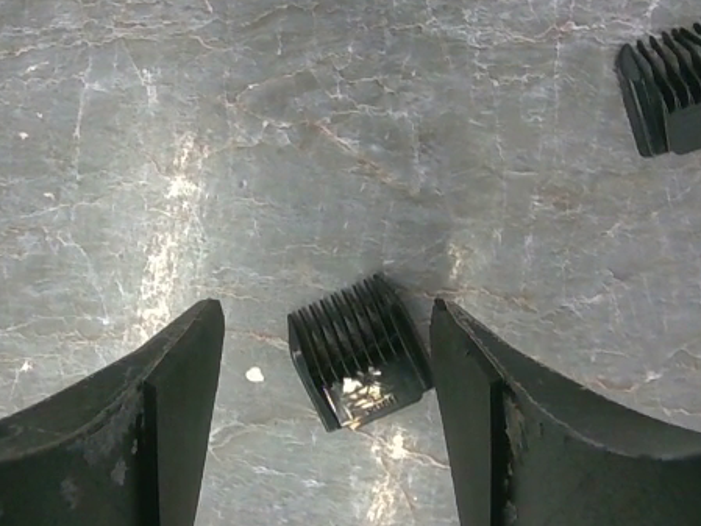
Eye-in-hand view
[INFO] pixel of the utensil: Can't see any utensil.
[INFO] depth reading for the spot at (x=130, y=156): 242 mm.
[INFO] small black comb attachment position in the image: (x=358, y=351)
